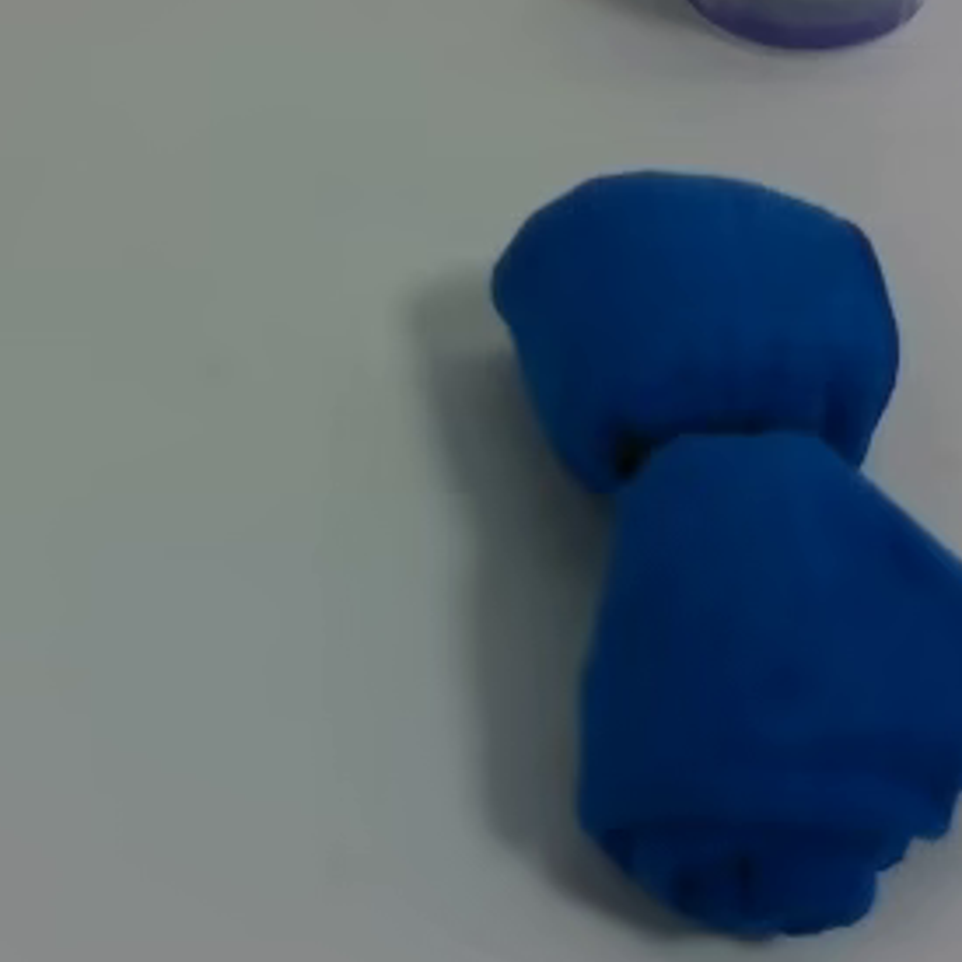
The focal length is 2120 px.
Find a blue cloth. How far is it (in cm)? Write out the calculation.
Location: (676, 306)
Edge pixels: (517, 344), (885, 302)
Size in the image = sqrt((885 - 517)**2 + (344 - 302)**2) = 370 px
Actual size ~ 7.4 cm
Distance = focal length * actual size / size in the image = 2120 * 7.4 / 370 = 42.4 cm
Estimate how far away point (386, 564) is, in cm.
44.6
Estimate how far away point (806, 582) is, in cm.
37.4
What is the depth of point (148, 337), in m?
0.49
